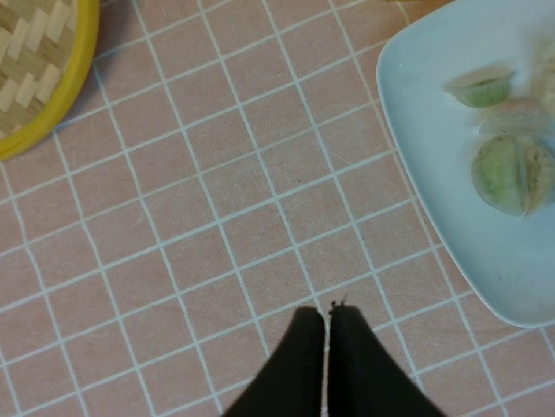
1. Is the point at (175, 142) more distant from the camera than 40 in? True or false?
False
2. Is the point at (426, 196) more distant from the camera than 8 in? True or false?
True
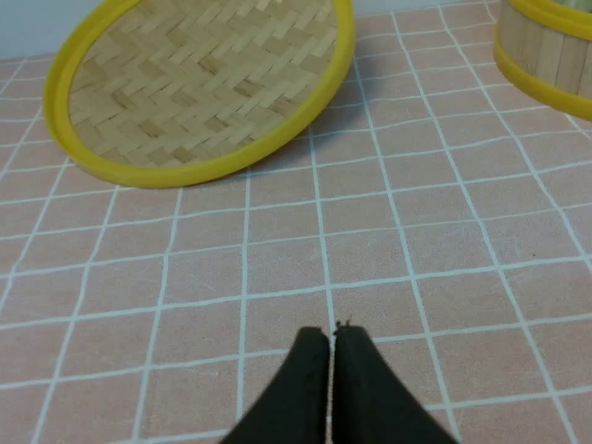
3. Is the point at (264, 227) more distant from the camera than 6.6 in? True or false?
True
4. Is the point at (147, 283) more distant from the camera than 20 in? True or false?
False
